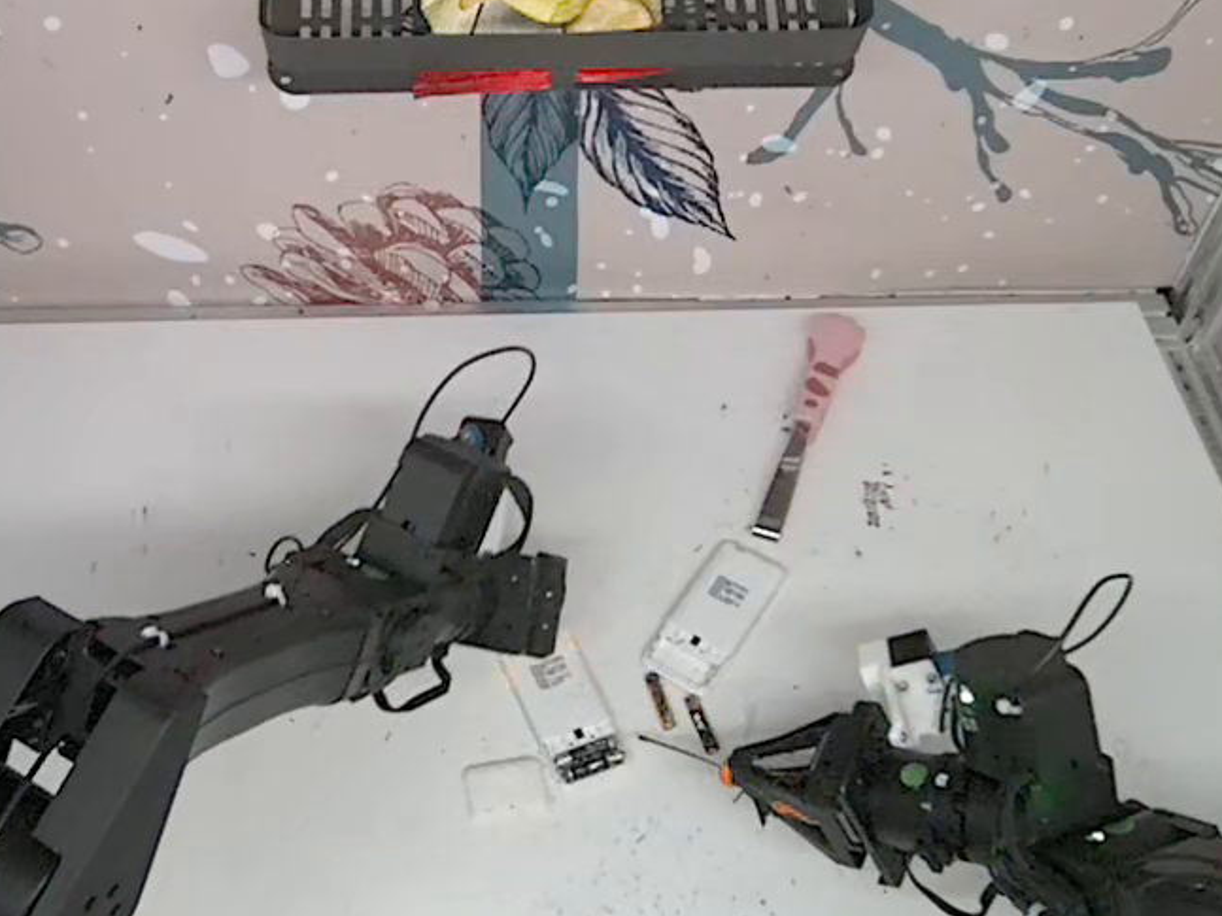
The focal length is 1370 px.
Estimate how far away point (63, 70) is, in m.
1.10
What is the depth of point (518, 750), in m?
0.96
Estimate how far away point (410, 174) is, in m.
1.18
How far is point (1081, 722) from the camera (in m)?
0.70
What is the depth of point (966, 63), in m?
1.10
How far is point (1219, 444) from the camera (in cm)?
116.3
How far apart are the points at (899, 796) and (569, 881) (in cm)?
23.6
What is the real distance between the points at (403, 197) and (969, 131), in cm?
48.3
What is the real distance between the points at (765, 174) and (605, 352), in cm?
20.8
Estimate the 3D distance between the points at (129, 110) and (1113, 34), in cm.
79.0
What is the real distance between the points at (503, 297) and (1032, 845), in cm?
71.1
